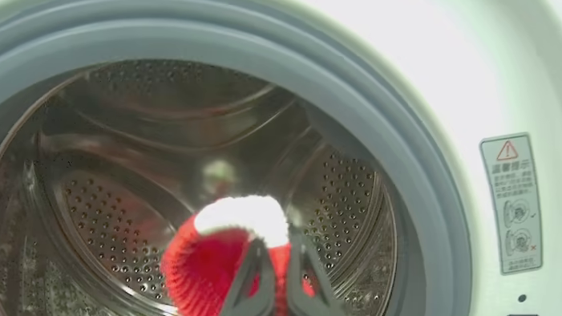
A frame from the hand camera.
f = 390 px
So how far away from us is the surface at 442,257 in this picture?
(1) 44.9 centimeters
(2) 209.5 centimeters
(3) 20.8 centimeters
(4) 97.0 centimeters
3
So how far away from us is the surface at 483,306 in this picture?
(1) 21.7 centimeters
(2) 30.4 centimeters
1
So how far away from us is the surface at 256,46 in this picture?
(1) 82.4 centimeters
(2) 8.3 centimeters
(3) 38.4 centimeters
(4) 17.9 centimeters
4
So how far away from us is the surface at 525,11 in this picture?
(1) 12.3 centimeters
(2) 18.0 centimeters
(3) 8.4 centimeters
2
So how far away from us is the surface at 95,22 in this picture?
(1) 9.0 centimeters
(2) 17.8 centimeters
2
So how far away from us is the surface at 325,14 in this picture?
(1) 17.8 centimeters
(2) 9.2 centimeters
1
